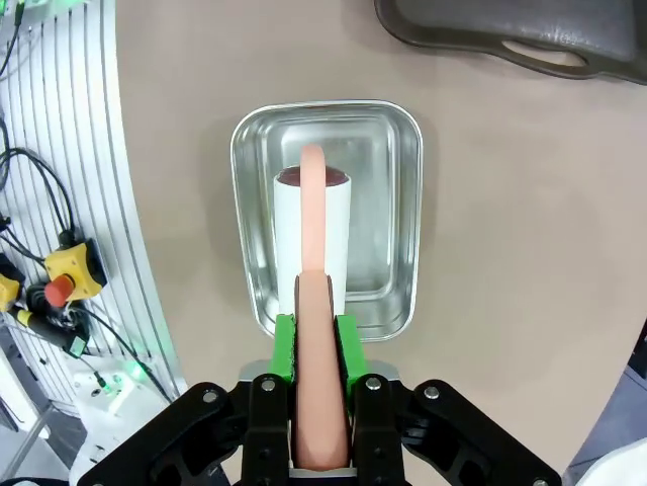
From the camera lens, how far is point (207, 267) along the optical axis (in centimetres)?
33.1

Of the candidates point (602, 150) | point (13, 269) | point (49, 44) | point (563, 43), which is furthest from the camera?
point (13, 269)

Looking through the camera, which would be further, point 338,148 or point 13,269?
point 13,269

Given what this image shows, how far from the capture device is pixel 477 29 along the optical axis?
237mm

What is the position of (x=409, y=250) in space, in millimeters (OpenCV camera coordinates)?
(64, 1, 269)

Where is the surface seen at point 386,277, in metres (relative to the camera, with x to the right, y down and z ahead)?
(0.055, 0.025, 0.323)

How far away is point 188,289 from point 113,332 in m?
0.31

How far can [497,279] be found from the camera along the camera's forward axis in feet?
1.07

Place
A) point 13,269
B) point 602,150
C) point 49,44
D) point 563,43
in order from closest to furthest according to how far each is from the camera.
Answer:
point 563,43
point 602,150
point 49,44
point 13,269

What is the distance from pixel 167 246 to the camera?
1.062ft

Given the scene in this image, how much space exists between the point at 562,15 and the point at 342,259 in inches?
11.24

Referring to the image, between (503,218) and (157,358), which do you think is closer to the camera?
(503,218)

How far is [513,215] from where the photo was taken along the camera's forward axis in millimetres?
299

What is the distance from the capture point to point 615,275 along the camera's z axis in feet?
1.04

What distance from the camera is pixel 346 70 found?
26.0 centimetres

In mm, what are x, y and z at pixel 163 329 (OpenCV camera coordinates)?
(-259, 128, 544)

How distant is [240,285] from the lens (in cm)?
33.7

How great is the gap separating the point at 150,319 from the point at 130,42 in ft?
1.39

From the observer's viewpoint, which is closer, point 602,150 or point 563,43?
point 563,43

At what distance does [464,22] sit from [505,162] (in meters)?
0.12

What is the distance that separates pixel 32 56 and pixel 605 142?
73.4 cm

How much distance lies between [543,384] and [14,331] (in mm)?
964

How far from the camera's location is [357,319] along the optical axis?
30.7cm
